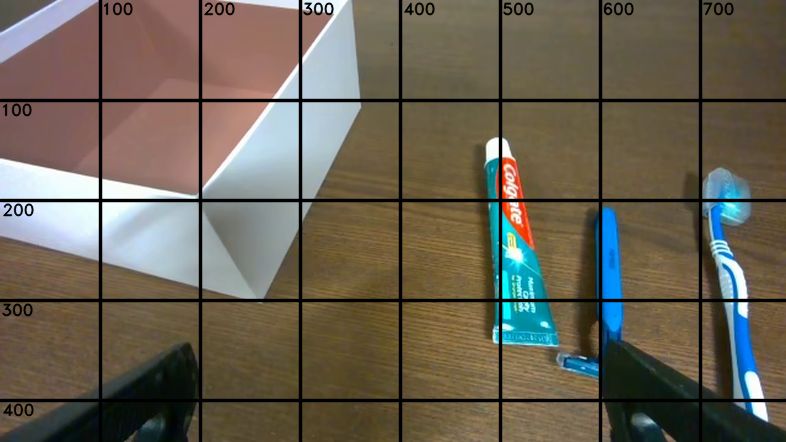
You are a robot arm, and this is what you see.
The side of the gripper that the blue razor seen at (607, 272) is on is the right.
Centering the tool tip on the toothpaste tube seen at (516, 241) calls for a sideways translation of 2.9 inches right.
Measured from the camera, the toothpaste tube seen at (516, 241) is 9.1 inches away.
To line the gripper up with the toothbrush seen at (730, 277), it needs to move 7.5 inches right.
